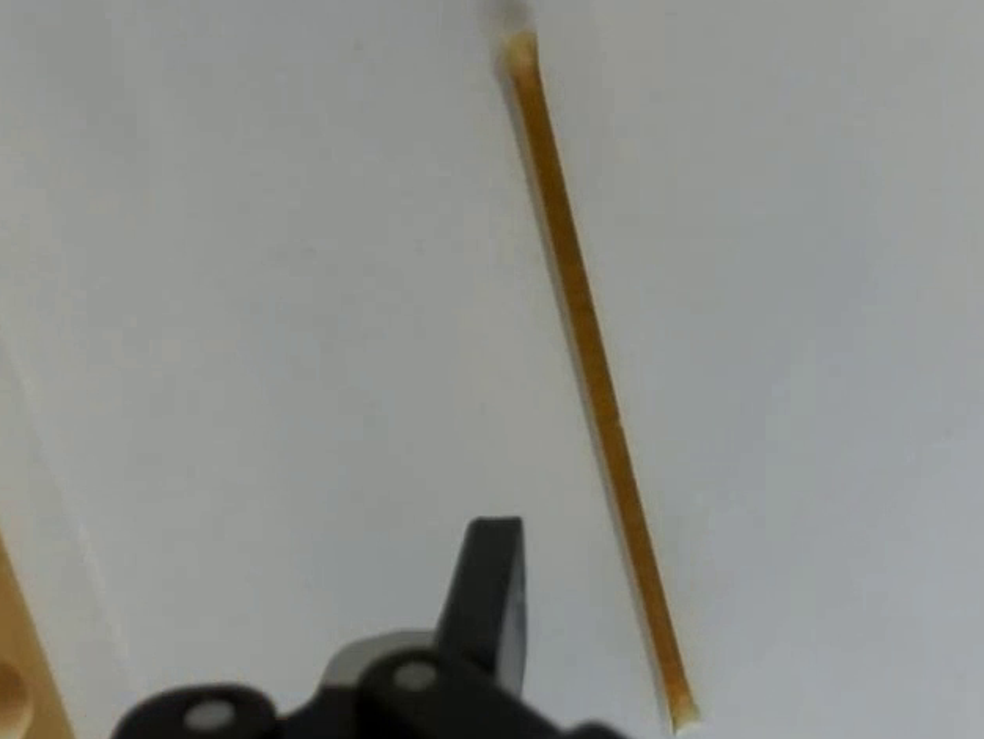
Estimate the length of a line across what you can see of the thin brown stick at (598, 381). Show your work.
Physical span ≈ 16.5 cm
Opposite edges: (515, 35), (683, 729)
Span in the image = √((683 − 515)² + (729 − 35)²) = 714 px
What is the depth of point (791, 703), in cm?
28.2
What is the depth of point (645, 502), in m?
0.266
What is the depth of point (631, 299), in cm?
25.2
